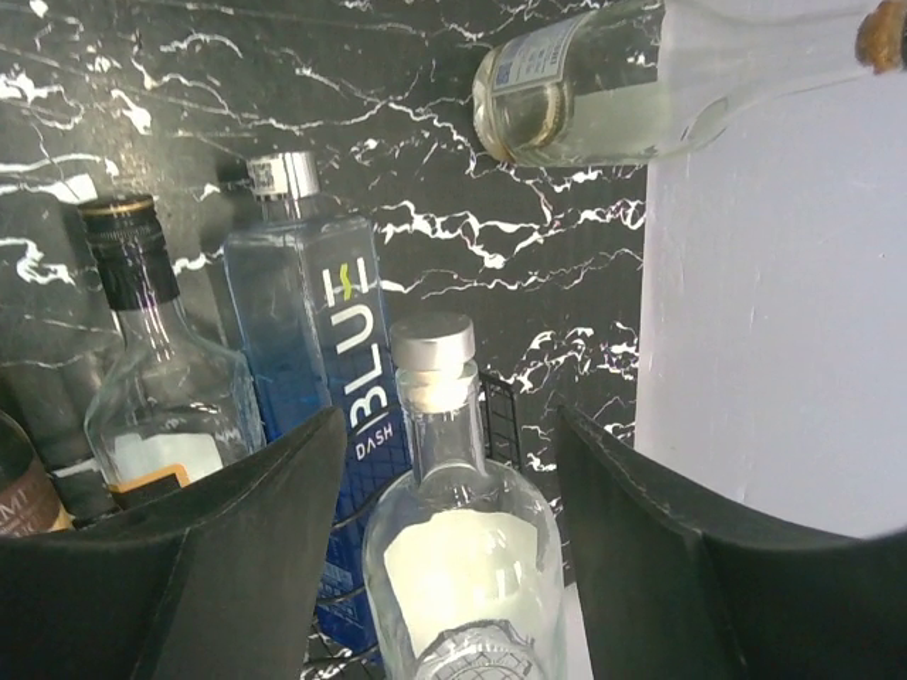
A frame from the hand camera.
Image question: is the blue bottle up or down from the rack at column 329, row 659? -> Up
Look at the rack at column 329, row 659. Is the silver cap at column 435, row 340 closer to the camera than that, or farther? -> Closer
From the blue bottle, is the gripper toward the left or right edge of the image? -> Right
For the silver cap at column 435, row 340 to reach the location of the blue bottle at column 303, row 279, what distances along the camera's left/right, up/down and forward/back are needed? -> Left 6.5 centimeters; up 3.0 centimeters; forward 6.0 centimeters
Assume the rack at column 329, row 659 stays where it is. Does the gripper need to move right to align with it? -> No
